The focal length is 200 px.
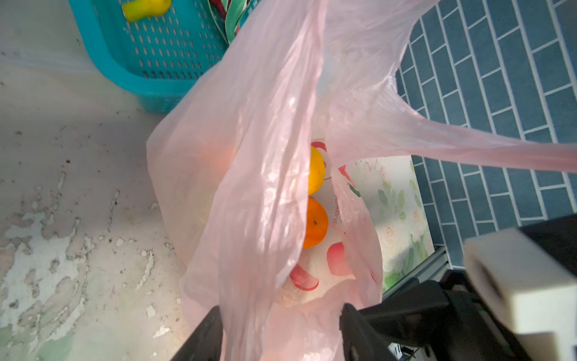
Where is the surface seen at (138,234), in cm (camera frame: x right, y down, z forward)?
(-16.2, 4.0, 23.1)

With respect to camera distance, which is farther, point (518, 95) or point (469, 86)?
point (469, 86)

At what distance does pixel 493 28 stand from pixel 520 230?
27.22 inches

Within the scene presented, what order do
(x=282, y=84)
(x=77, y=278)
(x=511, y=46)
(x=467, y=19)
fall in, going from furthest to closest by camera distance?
(x=467, y=19) > (x=511, y=46) > (x=77, y=278) > (x=282, y=84)

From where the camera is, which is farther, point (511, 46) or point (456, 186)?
point (456, 186)

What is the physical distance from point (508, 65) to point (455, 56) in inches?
4.58

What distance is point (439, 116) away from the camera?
1.959 feet

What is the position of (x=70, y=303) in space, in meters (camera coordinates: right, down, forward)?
(-0.204, 0.095, 0.194)

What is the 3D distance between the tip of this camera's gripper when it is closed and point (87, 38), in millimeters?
215

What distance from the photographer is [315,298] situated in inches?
13.25

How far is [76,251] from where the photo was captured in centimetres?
20.2

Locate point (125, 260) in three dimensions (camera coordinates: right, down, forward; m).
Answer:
(-0.170, 0.064, 0.221)

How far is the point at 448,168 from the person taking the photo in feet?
1.974

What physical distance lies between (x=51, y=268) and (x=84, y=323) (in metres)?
0.059

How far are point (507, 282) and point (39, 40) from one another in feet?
1.338

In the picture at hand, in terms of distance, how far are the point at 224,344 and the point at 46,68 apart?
0.313 m

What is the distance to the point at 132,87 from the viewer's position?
15.4 centimetres

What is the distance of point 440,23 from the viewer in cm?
56.7

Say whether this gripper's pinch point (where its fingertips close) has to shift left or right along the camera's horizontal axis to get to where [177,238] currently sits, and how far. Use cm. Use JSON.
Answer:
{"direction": "left", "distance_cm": 12.0}

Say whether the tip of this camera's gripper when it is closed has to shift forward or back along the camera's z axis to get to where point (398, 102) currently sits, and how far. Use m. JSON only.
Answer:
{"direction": "forward", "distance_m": 0.084}

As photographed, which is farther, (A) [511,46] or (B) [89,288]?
(A) [511,46]

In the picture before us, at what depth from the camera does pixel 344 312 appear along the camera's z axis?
0.285 ft

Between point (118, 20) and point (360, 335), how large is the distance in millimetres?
378

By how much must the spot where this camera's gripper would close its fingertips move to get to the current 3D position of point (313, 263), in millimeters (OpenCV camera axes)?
(59, 59, 261)

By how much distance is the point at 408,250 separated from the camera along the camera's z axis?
0.530m

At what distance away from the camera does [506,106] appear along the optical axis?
1.604ft

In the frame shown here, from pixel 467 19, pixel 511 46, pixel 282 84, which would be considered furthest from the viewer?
pixel 467 19
